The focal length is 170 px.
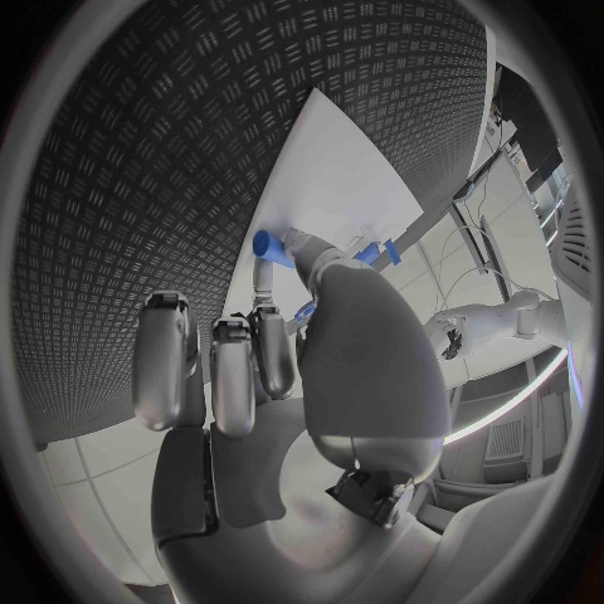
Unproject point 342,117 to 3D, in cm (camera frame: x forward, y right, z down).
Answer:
(6.1, 2.2, -7.1)

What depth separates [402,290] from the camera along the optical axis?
4.404ft

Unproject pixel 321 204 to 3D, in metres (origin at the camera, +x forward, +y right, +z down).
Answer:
(0.111, 0.017, -0.055)

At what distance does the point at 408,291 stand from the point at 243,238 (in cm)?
159.0

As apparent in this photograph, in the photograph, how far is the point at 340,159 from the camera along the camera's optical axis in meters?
0.08

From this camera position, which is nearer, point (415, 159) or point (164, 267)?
point (164, 267)

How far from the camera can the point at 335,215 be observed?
0.434 feet

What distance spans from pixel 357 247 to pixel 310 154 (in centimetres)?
13.2

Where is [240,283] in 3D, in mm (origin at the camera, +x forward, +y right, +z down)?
(138, -48, -11)

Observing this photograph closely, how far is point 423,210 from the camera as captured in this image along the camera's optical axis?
0.31m

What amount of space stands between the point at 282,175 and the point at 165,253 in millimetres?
70

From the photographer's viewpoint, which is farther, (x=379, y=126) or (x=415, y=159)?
(x=415, y=159)

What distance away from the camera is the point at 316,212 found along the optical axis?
0.12m

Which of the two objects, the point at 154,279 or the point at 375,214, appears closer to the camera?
the point at 154,279

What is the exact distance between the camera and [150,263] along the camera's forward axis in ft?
0.23

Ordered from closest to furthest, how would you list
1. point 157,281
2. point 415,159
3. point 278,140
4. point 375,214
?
point 278,140, point 157,281, point 415,159, point 375,214

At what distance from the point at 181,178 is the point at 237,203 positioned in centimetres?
3.1

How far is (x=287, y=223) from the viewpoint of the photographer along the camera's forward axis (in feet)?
0.36

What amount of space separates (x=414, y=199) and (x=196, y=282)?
0.940ft

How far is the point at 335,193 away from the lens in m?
0.11

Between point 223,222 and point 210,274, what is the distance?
1.67 inches

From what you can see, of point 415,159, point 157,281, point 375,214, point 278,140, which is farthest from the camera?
point 375,214

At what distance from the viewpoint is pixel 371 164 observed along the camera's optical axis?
9.8 cm
